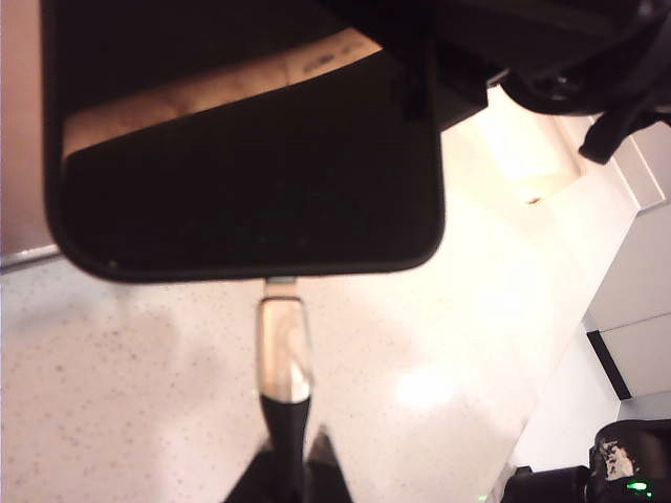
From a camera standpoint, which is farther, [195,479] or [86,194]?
[195,479]

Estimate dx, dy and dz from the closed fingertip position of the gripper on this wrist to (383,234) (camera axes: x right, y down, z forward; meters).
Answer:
(0.018, -0.042, 0.010)

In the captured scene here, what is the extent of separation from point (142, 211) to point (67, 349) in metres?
0.094

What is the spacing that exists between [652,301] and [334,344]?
2.109 feet

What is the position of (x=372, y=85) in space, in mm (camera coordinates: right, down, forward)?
(7, -39, 112)

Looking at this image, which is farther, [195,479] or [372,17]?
[195,479]

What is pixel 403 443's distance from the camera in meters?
0.245

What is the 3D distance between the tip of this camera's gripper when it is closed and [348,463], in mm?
134

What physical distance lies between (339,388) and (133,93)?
174 millimetres

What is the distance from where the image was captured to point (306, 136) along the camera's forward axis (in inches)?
4.01

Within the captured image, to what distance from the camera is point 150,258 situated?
0.278ft

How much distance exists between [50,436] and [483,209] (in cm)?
37.8

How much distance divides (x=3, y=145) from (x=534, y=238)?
450mm

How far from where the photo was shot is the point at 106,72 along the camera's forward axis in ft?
0.284

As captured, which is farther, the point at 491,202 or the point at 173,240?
the point at 491,202

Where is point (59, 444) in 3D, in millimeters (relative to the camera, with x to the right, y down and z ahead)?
(-85, 57, 142)

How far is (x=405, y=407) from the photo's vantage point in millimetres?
258

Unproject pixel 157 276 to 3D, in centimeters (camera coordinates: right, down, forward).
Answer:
(-3.3, 0.4, 8.5)

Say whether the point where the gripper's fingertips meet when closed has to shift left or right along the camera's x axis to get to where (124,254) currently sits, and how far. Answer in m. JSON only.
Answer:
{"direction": "left", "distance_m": 0.029}

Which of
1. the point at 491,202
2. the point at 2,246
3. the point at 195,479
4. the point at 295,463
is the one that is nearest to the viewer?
the point at 295,463

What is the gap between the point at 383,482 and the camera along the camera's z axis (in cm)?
22.5

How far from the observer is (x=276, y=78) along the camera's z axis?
4.01 inches

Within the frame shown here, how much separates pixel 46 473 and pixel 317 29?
0.466ft

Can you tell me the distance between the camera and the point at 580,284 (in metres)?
0.517

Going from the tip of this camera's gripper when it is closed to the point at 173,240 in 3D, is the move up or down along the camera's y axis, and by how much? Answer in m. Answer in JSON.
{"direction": "up", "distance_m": 0.040}

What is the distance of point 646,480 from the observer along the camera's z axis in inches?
9.52

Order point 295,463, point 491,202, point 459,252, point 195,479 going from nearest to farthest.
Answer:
point 295,463, point 195,479, point 459,252, point 491,202
